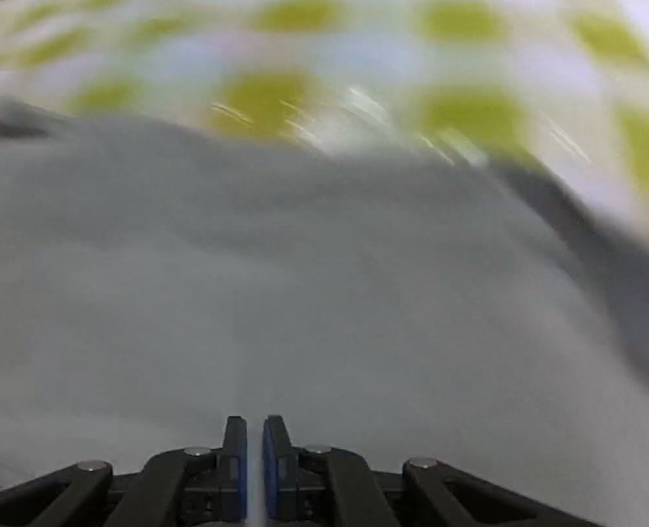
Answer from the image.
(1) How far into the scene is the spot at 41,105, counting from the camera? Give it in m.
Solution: The depth is 0.284 meters.
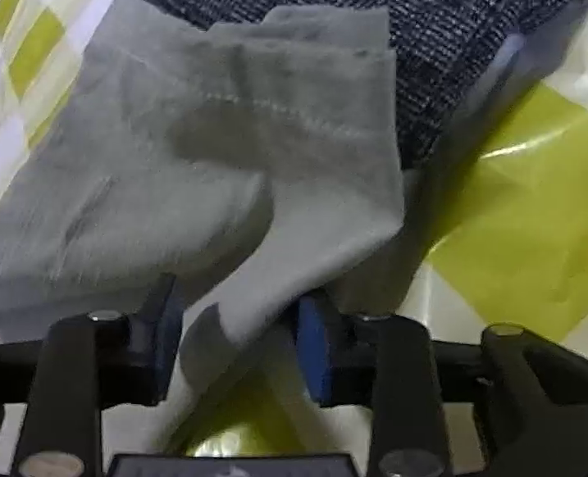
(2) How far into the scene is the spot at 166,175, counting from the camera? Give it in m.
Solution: The depth is 0.149 meters.
